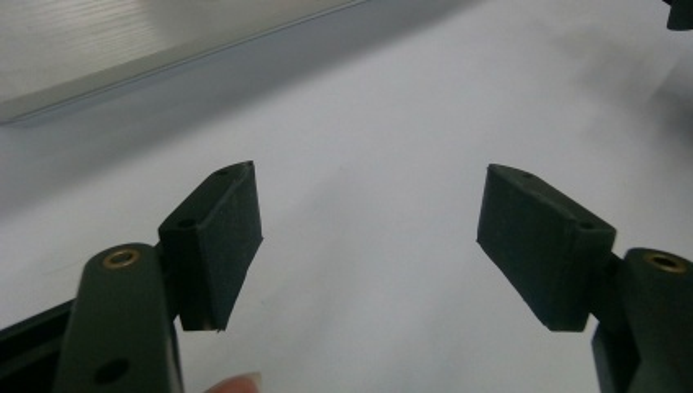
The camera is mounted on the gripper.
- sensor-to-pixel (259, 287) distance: 154mm
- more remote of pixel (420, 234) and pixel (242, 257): pixel (420, 234)
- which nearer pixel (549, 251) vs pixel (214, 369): pixel (549, 251)
